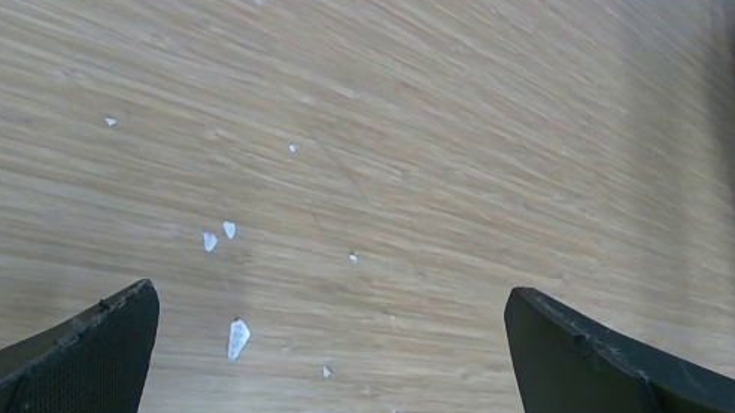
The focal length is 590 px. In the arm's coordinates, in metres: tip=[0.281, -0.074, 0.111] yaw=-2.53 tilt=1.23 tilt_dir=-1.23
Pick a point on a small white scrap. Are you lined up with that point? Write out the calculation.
Small white scrap: at (239, 334)
Spot straight below the gripper: (184, 323)
Error right in the picture: about 0.024 m
Error up in the picture: about -0.004 m
Picture right, in the arm's axes = (cos(yaw), sin(yaw)) = (cos(-2.53), sin(-2.53)) = (-0.819, -0.574)
Picture up, in the arm's axes = (-sin(yaw), cos(yaw)) = (0.574, -0.819)
Move = error right * picture right + error up * picture up = 0.024 * (-0.819, -0.574) + (-0.004) * (0.574, -0.819) = (-0.022, -0.011) m
New position = tip + move = (0.281, -0.074) + (-0.022, -0.011) = (0.259, -0.085) m
Distance to move = sqrt((-0.022)^2 + (-0.011)^2) = 0.025 m
Lined up (within 0.02 m)? 0.025 >= 0.02, so no
